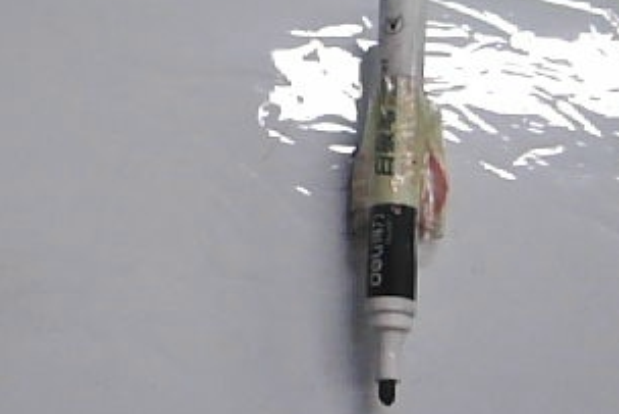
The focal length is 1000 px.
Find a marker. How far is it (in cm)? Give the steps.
Pixel: (396, 119)
Edges: (369, 183), (420, 185)
Apparent size = sqrt((420 - 369)^2 + (185 - 183)^2) = 51 px
Real size: about 1.5 cm
Depth = focal length * real size / apparent size = 1000 * 1.5 / 51 = 29.4 cm
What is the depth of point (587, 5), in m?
0.347
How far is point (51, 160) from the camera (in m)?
0.323
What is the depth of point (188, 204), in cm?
31.9
